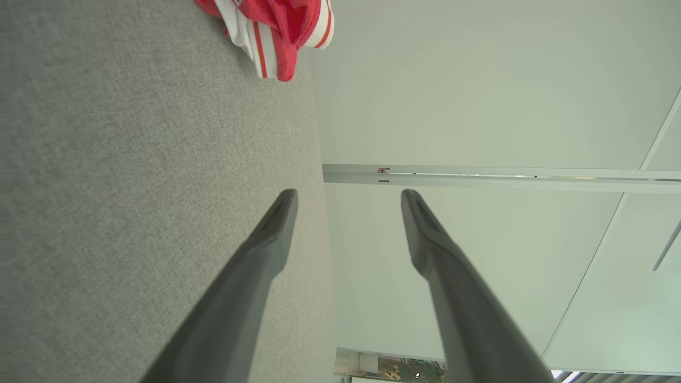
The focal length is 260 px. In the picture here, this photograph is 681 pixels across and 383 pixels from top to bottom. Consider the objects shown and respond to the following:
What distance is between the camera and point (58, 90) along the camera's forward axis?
0.326ft

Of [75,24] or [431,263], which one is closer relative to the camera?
[431,263]

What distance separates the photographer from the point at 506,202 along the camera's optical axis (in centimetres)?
80.2

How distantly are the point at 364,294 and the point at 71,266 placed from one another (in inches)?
43.09

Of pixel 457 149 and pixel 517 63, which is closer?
pixel 517 63

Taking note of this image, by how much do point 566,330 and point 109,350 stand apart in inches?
56.69

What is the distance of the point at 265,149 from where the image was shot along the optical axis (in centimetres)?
25.5

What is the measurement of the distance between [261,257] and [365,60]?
0.704 m

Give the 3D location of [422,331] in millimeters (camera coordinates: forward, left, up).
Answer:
(1134, -367, -657)

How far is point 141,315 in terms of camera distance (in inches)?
5.65

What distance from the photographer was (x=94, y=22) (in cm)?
10.8

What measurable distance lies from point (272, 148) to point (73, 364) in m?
0.206

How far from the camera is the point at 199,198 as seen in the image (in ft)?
0.578

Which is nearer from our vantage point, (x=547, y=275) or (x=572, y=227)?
(x=572, y=227)

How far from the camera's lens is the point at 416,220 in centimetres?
8.7

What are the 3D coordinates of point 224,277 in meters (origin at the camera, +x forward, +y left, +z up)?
(0.067, 0.030, -0.025)

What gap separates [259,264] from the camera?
0.072 m

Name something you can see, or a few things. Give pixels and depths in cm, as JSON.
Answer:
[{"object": "pale rail", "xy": [479, 178], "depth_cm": 78.3}]
